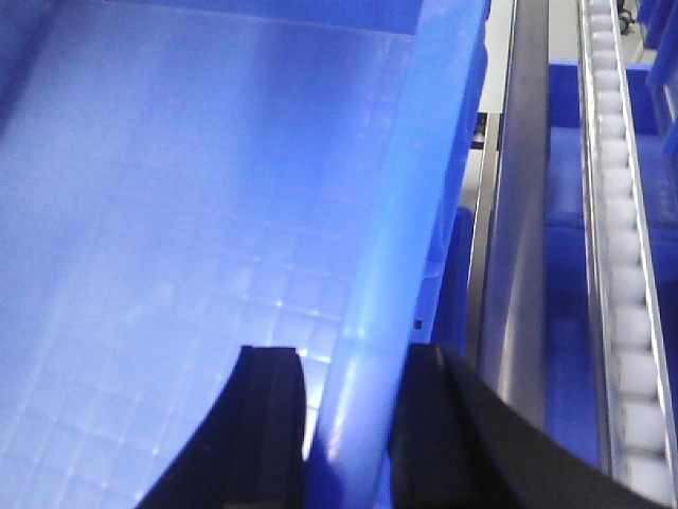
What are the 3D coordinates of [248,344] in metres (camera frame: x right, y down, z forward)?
(-0.042, 0.050, 0.246)

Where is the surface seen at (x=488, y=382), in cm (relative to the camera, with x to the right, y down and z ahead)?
(9.1, 8.8, 31.9)

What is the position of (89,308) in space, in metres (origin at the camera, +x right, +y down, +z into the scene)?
(-0.129, 0.037, 0.275)

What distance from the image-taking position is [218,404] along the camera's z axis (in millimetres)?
90

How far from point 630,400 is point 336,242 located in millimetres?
211

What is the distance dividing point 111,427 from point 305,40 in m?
0.25

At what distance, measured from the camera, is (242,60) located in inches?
13.28

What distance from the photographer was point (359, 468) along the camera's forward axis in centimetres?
9.4

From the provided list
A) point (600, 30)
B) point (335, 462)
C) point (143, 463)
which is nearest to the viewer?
point (335, 462)

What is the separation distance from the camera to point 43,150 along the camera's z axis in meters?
0.34

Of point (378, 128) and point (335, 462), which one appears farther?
point (378, 128)

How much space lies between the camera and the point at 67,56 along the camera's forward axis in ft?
1.18

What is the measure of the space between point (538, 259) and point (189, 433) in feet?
0.82

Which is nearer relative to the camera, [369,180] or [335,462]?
[335,462]

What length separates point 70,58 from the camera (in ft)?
1.18

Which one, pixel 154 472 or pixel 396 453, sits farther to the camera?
pixel 154 472

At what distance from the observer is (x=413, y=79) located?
0.481 feet

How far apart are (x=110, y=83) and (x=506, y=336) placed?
30.3 centimetres

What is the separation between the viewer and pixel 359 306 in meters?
0.11

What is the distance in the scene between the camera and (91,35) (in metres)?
0.36

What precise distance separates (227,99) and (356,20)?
0.09m

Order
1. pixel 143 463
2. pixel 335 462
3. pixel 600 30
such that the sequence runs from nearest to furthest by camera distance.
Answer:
pixel 335 462 → pixel 143 463 → pixel 600 30

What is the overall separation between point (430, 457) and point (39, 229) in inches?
12.01
